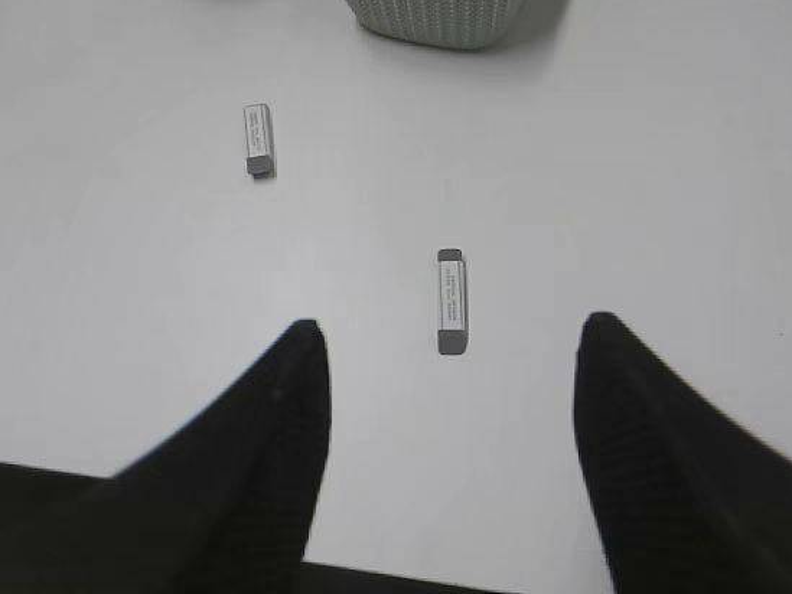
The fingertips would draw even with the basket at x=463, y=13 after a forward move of 40.5 cm.
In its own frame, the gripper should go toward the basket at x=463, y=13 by 1.2 cm to the right and 0.2 cm up.
